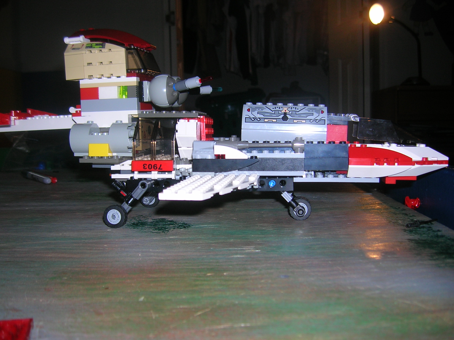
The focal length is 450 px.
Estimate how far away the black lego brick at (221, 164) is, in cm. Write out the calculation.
Endpoints: (192, 161), (258, 161)
Physical size ≈ 4.8 cm
Size in pixels = 258 - 192 = 66 px
Distance from the camera = focal length * physical size / size in pixels = 450 * 4.8 / 66 = 32.7 cm
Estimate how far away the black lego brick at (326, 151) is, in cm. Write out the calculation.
Endpoints: (304, 150), (348, 150)
Physical size ≈ 3.3 cm
Size in pixels = 348 - 304 = 44 px
Distance from the camera = focal length * physical size / size in pixels = 450 * 3.3 / 44 = 33.8 cm
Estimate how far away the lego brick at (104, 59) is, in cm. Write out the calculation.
Endpoints: (83, 59), (125, 57)
Physical size ≈ 3.3 cm
Size in pixels = sqrt((125 - 83)^2 + (59 - 57)^2) = 42 px
Distance from the camera = focal length * physical size / size in pixels = 450 * 3.3 / 42 = 35.4 cm
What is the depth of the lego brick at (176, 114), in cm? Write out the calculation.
Endpoints: (138, 114), (206, 114)
Physical size ≈ 5.7 cm
Size in pixels = 206 - 138 = 68 px
Distance from the camera = focal length * physical size / size in pixels = 450 * 5.7 / 68 = 37.7 cm
